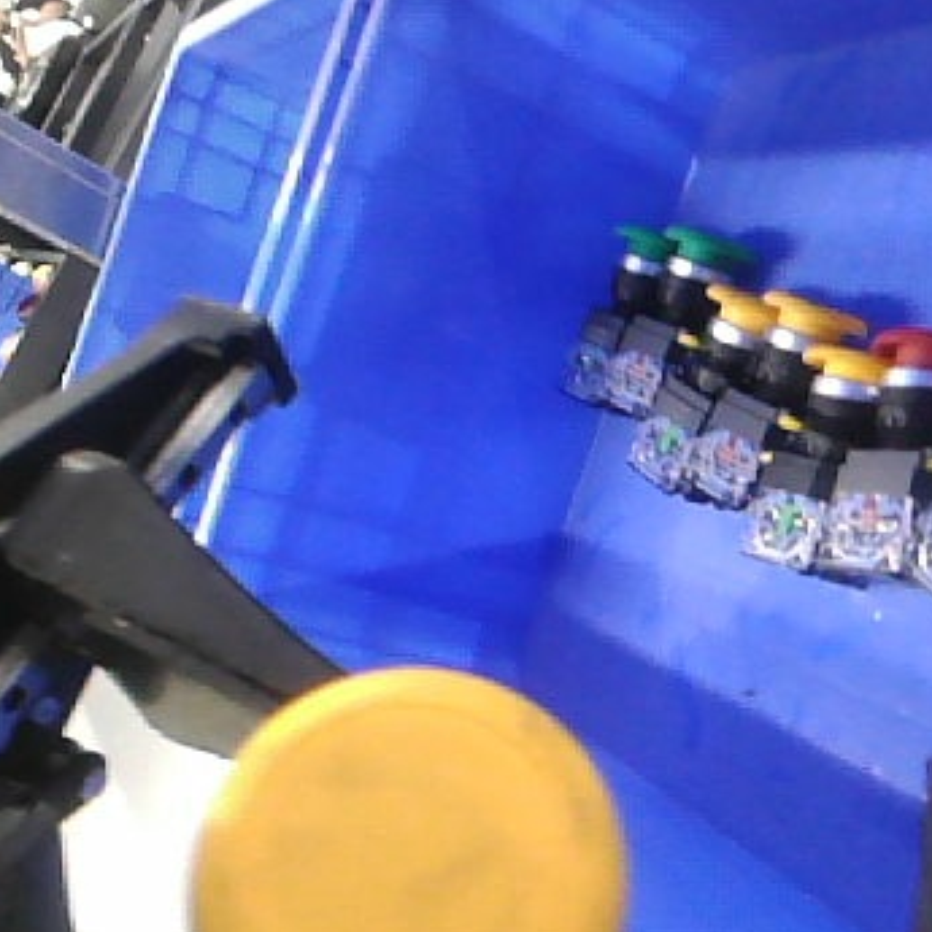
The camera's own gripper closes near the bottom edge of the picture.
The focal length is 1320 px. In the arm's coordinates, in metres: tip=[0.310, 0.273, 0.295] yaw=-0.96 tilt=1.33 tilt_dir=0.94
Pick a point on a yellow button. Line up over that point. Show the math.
Yellow button: at (409, 903)
Going straight down, the gripper lands at: (491, 891)
Gap right in the picture ≈ 0.000 m
Gap up in the picture ≈ -0.004 m
Picture right, in the arm's axes = (cos(yaw), sin(yaw)) = (cos(-0.96), sin(-0.96)) = (0.574, -0.819)
Picture up, in the arm's axes = (-sin(yaw), cos(yaw)) = (0.819, 0.574)
Move = gap right × picture right + gap up × picture up = 0.000 × (0.574, -0.819) + (-0.004) × (0.819, 0.574) = (-0.003, -0.002) m
Goal = tip + move = (0.310, 0.273) + (-0.003, -0.002) = (0.307, 0.271) m
Length of the move = √((-0.003)² + (-0.002)²) = 0.004 m
Lined up to begin with (within 0.02 m)? 0.004 < 0.02, so yes
